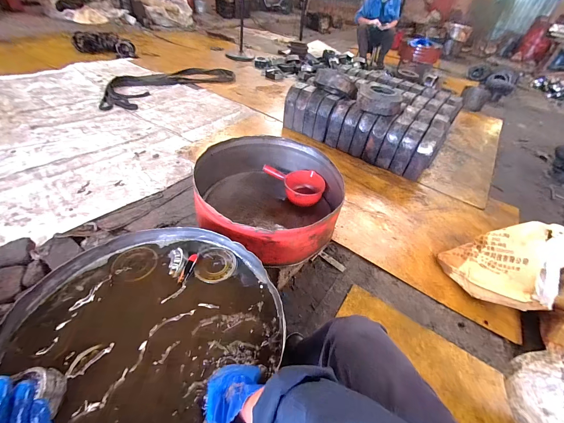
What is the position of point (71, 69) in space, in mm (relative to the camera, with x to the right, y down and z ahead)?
(-1561, -1053, 1904)

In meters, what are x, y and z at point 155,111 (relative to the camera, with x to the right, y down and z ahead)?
(-0.908, -0.716, 1.834)

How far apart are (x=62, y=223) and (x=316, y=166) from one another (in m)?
1.12

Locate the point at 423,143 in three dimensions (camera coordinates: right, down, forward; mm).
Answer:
(804, -387, 1454)

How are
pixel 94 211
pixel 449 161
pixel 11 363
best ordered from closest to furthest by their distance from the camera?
pixel 11 363, pixel 94 211, pixel 449 161

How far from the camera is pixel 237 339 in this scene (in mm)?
564

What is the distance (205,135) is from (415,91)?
1.55m

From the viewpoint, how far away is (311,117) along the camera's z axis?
1.73 m

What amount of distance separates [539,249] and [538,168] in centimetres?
122.6

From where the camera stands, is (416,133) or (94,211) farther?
(416,133)

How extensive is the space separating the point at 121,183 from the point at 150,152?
0.31 m

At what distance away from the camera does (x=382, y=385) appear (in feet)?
1.25

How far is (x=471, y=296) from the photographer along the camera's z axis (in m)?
1.03

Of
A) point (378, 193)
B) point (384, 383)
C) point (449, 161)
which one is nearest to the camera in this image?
point (384, 383)

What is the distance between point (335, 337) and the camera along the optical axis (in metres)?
0.45

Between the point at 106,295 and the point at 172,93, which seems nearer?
the point at 106,295

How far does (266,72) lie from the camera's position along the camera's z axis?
102.22 inches

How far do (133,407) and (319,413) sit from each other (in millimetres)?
400

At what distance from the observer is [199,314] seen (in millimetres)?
588

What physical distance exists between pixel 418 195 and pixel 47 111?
233.0 cm

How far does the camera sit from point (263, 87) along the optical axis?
2262 millimetres

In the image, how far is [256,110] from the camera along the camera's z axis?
6.745ft
